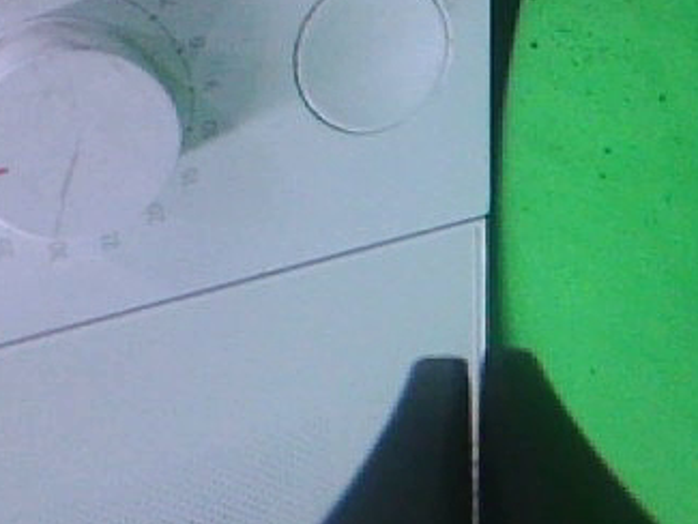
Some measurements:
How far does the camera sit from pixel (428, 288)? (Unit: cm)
26.4
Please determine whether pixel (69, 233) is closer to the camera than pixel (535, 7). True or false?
True
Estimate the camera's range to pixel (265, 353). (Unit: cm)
25.6
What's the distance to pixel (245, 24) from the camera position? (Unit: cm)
21.1
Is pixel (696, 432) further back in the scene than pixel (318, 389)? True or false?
False
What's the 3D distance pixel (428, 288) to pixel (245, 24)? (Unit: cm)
8.5
